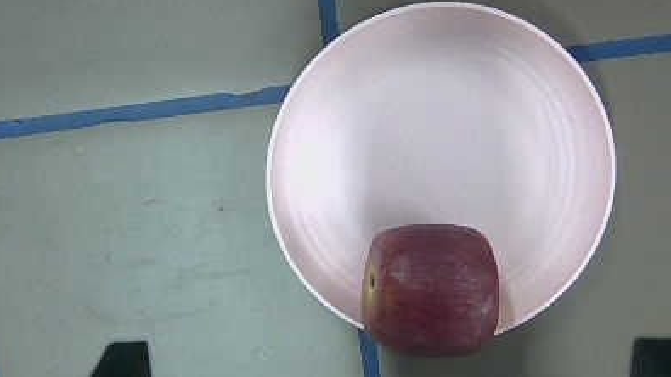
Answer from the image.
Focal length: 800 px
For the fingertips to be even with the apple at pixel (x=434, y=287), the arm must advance 23.6 cm.
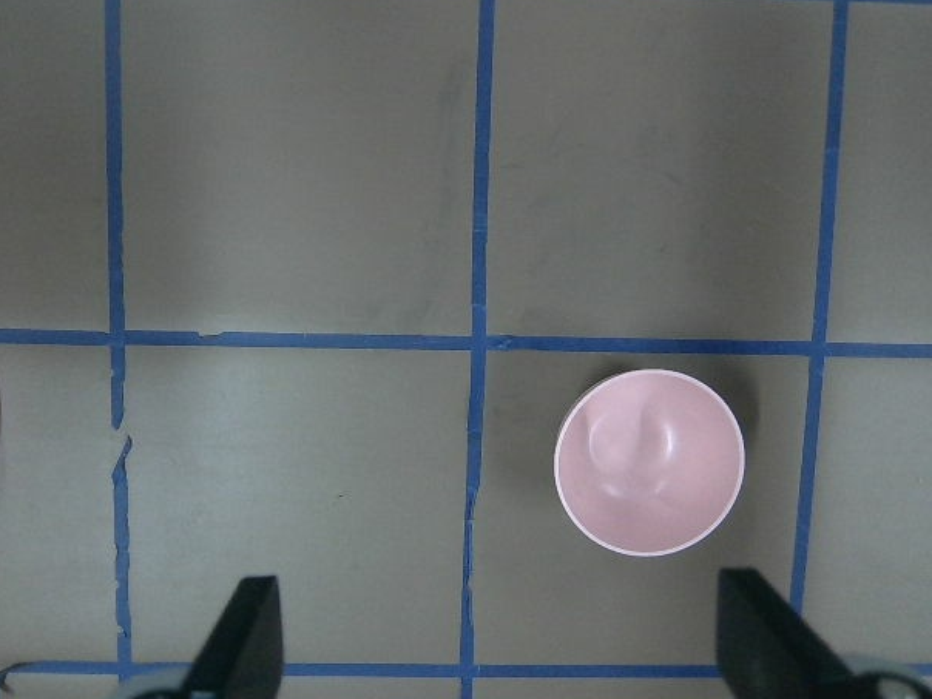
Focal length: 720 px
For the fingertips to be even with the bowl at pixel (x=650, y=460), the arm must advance 33.2 cm.
